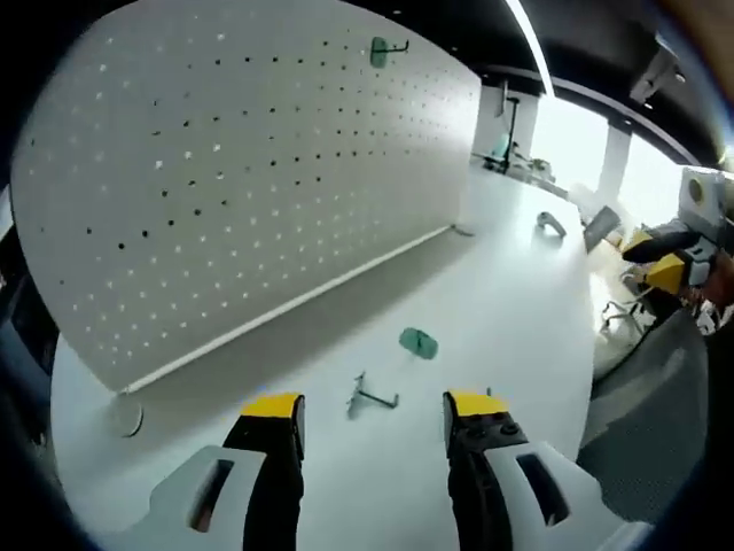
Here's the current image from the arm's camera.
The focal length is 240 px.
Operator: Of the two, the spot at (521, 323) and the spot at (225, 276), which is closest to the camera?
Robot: spot at (225, 276)
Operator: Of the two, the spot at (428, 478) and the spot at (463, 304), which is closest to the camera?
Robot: spot at (428, 478)
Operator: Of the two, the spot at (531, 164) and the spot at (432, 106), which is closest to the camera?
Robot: spot at (432, 106)
